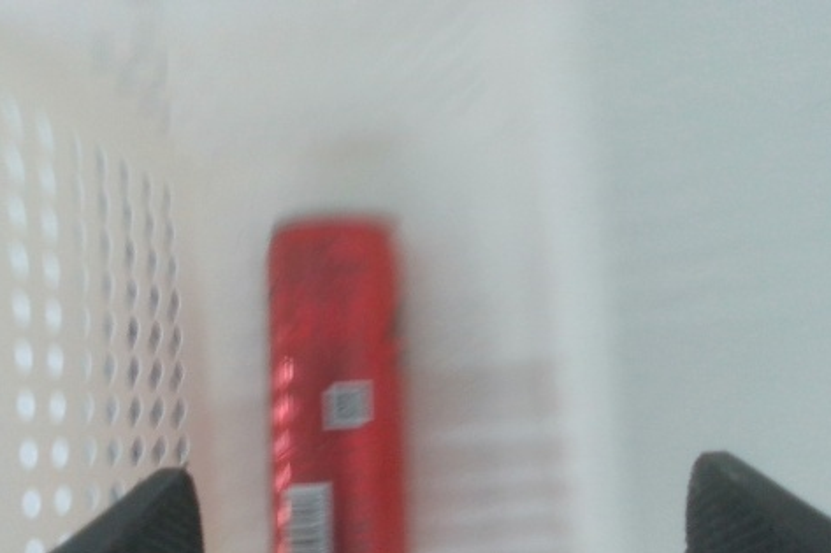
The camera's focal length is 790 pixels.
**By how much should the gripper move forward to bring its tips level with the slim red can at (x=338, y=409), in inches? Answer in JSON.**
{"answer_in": 5.5}

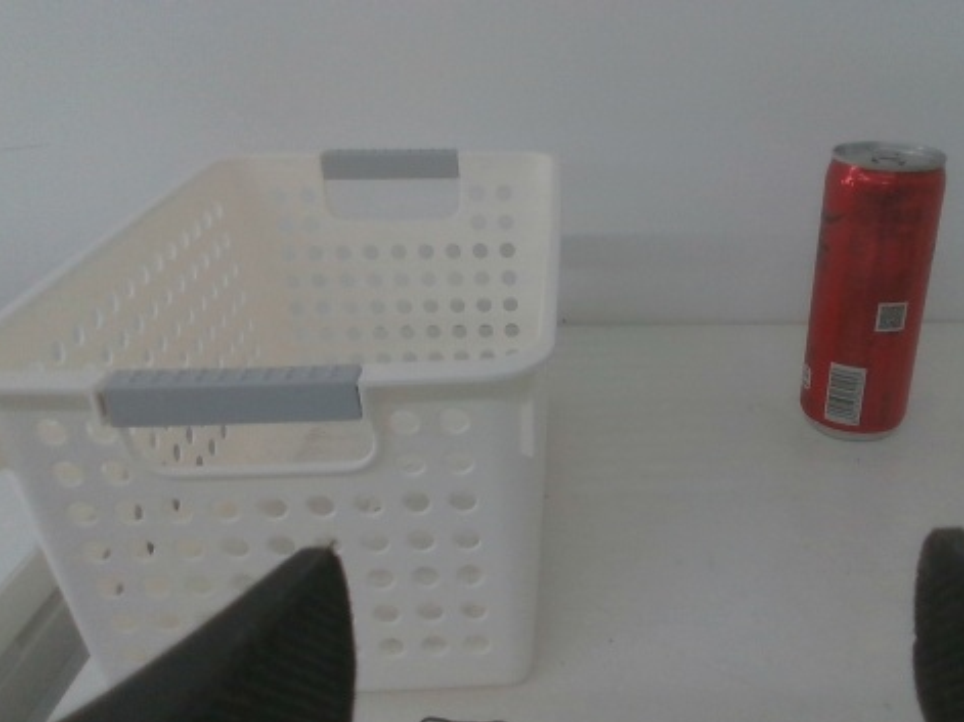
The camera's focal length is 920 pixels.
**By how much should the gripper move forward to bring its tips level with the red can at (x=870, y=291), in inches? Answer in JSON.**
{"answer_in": 12.7}

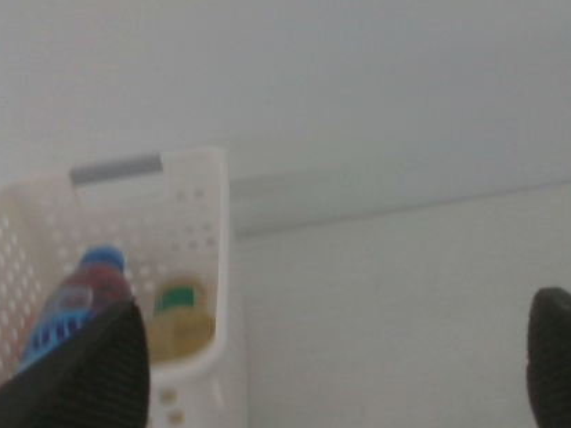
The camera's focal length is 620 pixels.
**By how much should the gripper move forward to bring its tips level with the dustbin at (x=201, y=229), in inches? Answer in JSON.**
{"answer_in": 15.0}

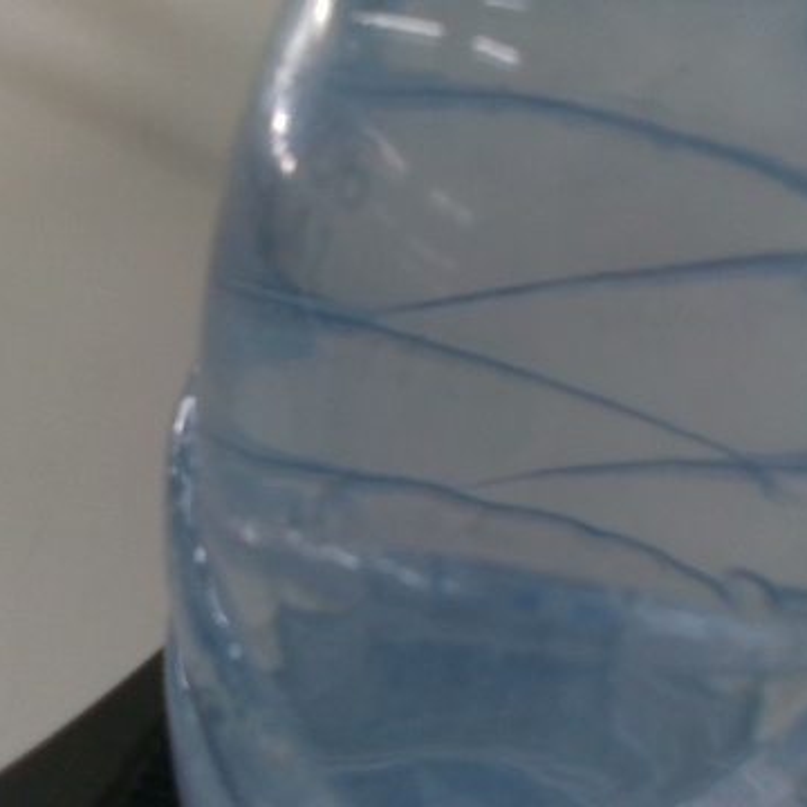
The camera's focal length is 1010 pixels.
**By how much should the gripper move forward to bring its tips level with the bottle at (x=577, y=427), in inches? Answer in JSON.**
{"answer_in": 8.2}

